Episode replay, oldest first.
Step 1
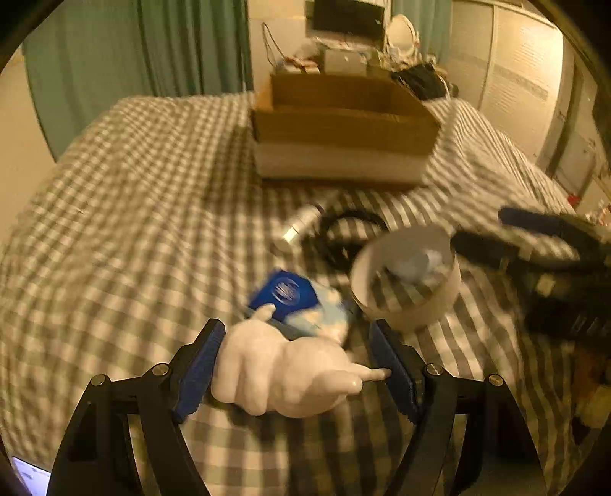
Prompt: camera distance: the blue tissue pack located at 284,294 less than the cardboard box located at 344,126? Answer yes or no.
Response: Yes.

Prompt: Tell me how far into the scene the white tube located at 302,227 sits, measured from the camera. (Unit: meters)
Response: 0.225

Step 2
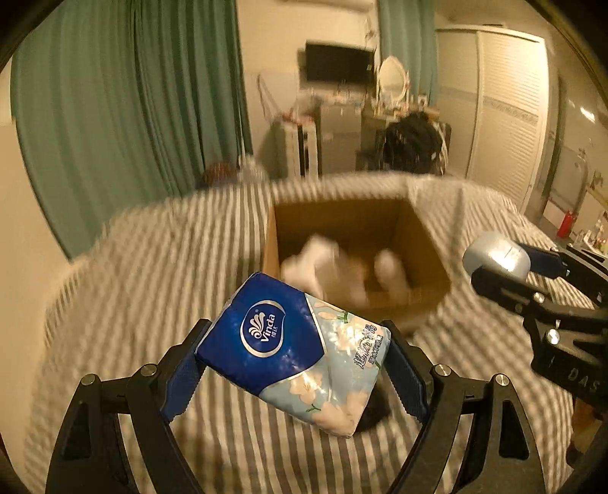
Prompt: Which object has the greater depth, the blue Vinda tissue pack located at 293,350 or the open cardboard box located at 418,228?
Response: open cardboard box

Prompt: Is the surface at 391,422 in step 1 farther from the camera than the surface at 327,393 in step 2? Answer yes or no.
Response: Yes.

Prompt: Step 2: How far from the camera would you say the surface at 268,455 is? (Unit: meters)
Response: 0.180

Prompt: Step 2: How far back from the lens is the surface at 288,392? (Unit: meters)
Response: 0.078

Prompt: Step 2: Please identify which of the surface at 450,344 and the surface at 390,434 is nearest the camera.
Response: surface at 390,434

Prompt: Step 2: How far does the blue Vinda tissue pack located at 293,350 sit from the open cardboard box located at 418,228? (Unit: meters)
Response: 0.282

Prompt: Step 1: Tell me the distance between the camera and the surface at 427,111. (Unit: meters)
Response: 0.216

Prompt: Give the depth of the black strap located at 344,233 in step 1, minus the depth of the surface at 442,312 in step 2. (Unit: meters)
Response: -0.042

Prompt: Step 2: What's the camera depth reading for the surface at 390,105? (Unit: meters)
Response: 1.785

